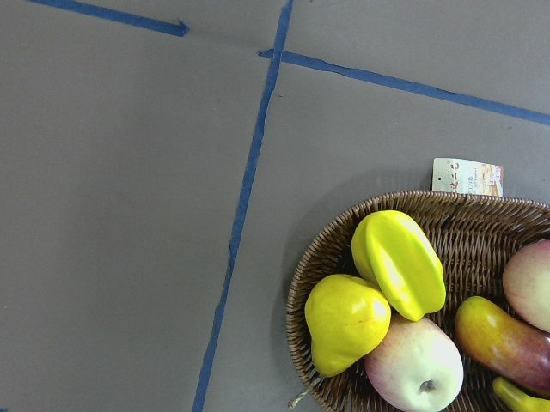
What's the camera's distance to the point at (205, 316)? Use cm. Round it.
=> 39
What's the camera's distance to the point at (188, 312)? Use cm. Round it.
=> 39
What's the camera's distance to the point at (272, 162)? Use cm. Round it.
=> 39
What's the camera's distance to the point at (341, 210)? Use cm. Round it.
=> 39
